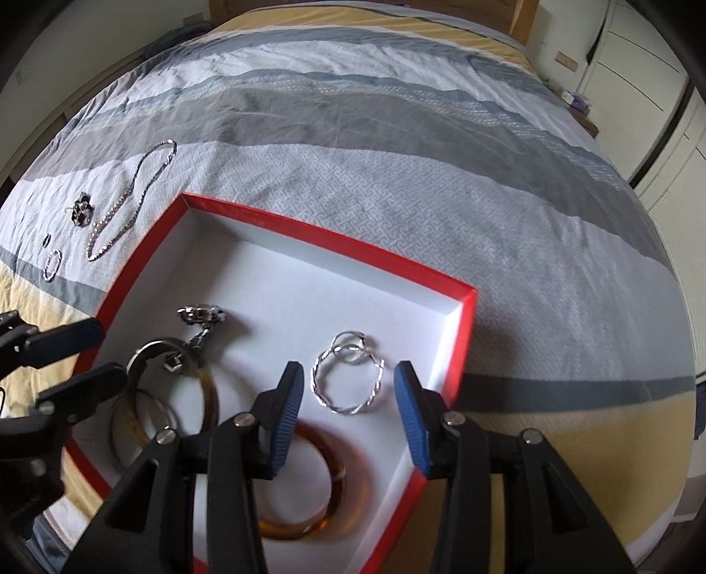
Camera-to-pixel (249, 288) range?
[a] 94 mm
[b] 166 mm
Answer: b
camera to pixel (401, 432) distance pls
[a] 134 mm
[b] 69 mm
Answer: a
What's the range from the camera to pixel (347, 515)?
[a] 112 mm
[b] 63 mm
[c] 35 mm
Answer: a
